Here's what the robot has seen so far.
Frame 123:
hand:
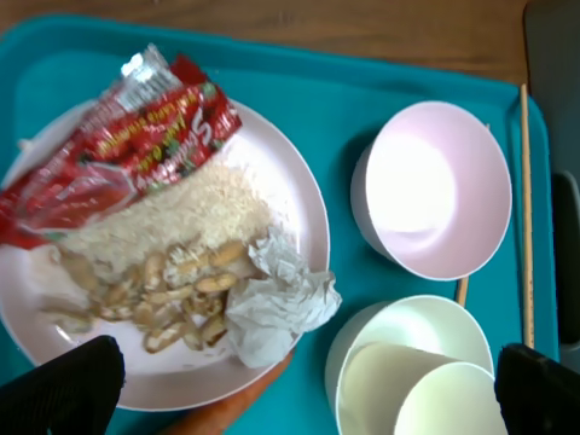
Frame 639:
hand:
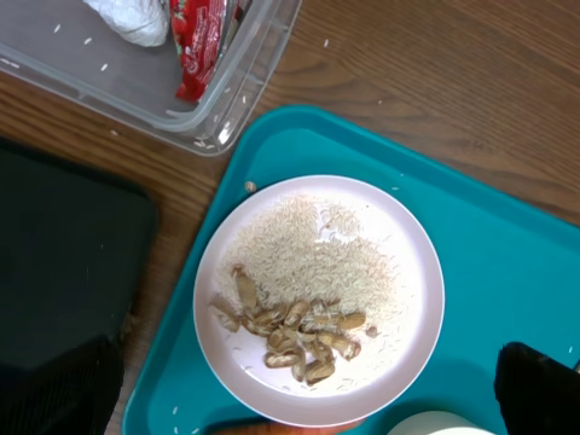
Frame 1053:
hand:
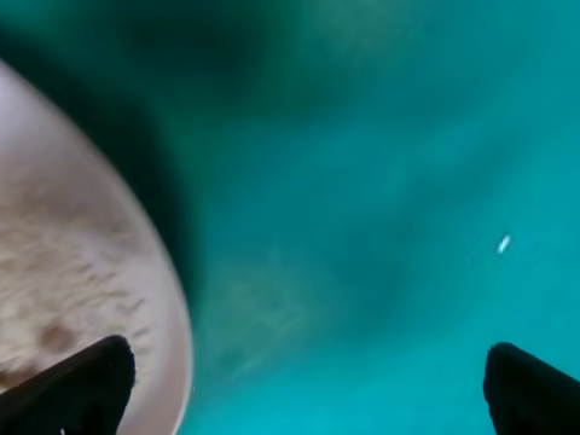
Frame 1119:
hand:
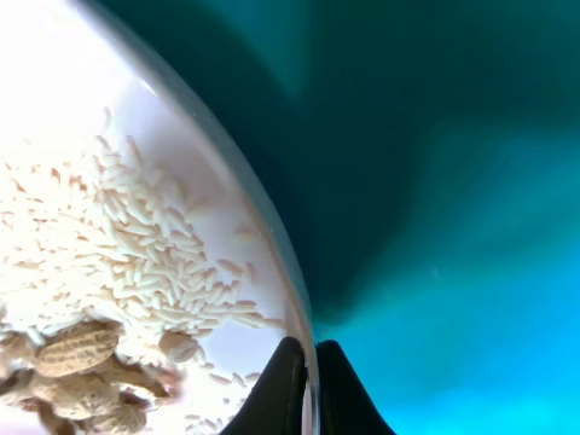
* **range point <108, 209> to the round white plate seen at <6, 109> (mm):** 25
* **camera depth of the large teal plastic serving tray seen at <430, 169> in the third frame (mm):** 113
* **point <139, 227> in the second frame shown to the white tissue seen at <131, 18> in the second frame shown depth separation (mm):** 39
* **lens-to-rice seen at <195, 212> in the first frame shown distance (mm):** 241
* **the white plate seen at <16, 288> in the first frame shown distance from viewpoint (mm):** 214
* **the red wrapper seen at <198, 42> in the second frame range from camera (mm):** 267
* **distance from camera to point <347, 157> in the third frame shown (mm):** 110
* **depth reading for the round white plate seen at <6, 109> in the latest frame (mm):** 74
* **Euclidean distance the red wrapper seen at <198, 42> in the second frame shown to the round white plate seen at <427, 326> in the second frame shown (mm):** 264
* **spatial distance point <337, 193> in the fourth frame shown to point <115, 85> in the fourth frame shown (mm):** 46
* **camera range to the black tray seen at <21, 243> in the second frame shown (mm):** 292
